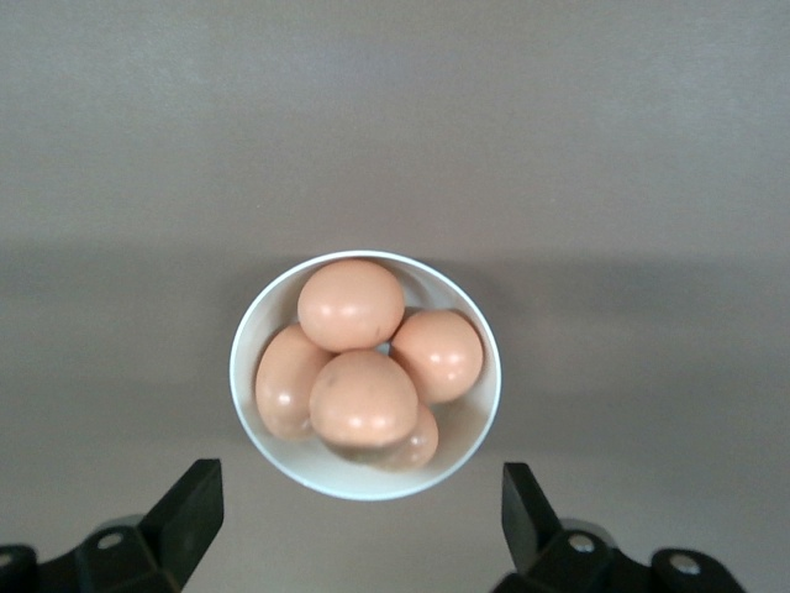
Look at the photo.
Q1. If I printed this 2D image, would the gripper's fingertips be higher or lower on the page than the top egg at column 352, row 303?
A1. lower

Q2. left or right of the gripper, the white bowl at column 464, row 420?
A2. right

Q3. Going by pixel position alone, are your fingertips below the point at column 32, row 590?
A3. no

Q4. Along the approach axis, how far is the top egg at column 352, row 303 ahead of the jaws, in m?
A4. 0.038

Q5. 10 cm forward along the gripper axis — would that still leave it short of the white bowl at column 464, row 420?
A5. no

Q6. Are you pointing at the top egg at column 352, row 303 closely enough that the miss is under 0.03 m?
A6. no

